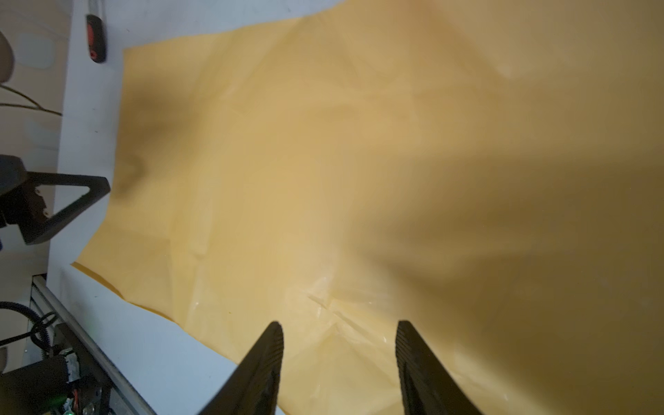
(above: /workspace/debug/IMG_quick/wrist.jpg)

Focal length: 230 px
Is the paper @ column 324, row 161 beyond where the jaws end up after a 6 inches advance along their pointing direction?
no
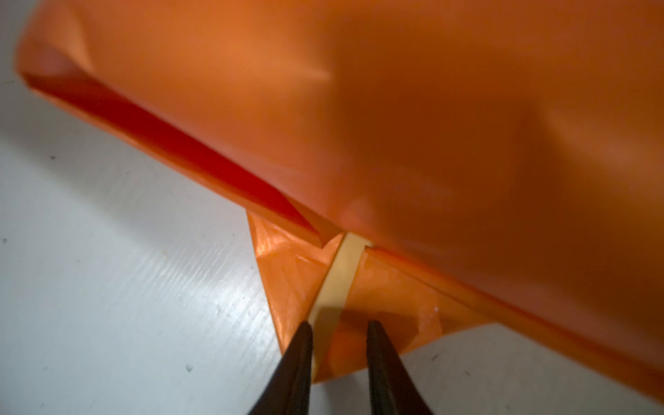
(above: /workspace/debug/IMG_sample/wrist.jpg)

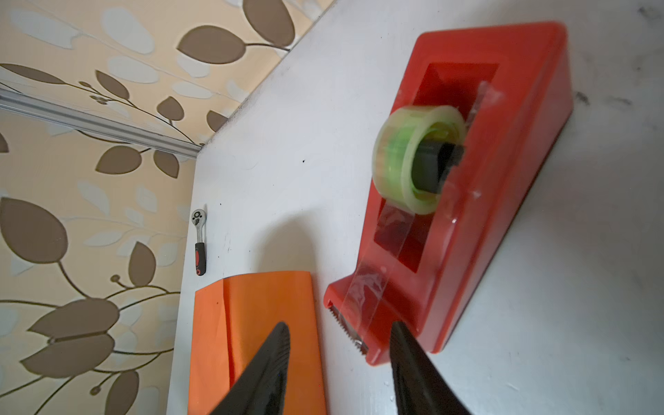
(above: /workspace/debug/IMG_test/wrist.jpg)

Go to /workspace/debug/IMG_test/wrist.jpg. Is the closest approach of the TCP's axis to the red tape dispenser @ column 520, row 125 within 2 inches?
no
